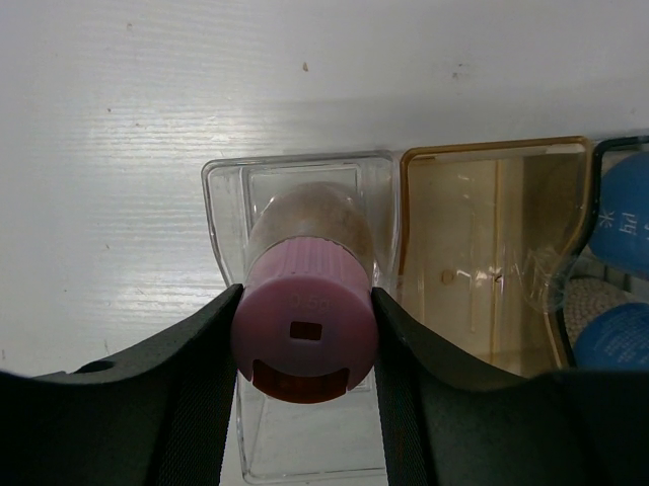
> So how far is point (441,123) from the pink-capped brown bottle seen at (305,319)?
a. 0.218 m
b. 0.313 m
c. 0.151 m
c.
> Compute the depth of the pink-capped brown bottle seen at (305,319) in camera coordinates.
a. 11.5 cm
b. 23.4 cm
a.
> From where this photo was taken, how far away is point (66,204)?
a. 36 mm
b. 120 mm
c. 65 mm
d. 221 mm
d.
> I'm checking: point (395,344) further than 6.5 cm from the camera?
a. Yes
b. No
a.
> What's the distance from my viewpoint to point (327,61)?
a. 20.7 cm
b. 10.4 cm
a.
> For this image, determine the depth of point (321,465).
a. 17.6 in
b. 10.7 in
b.
